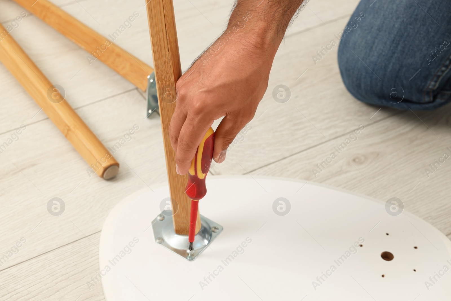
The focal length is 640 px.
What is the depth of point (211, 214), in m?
0.925
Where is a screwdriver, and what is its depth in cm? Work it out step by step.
Pixel: (198, 179)
Opposite edges: (188, 252), (210, 127)
Size in pixels = sqrt((210 - 188)^2 + (252 - 127)^2) = 127 px
Real size: about 14.9 cm
Distance = focal length * real size / size in pixels = 640 * 14.9 / 127 = 75.1 cm
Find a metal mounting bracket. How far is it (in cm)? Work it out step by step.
Pixel: (181, 241)
Opposite edges: (154, 233), (214, 238)
Size in pixels = sqrt((214 - 154)^2 + (238 - 233)^2) = 60 px
Real size: about 8.4 cm
Distance = focal length * real size / size in pixels = 640 * 8.4 / 60 = 89.6 cm
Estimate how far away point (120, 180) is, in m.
1.032
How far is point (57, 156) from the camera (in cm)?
106.7
